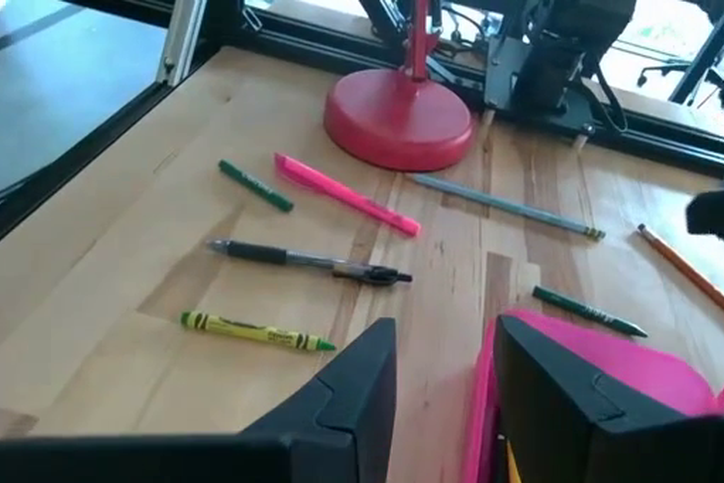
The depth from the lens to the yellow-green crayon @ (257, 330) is 27.2 cm.
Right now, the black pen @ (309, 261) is 22.0 cm from the gripper tips.
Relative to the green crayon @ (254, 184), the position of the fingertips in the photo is lower.
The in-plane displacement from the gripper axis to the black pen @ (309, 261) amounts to 7.2 cm to the left and 5.7 cm down.
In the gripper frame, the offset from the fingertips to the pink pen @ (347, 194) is 5.2 cm to the left, 2.5 cm down and 26.7 cm forward.
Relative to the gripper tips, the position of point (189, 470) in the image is lower.
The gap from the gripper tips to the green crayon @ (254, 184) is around 28.7 cm.
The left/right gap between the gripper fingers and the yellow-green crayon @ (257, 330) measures 9.5 cm to the left.
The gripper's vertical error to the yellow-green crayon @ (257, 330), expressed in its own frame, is 7.9 cm down.
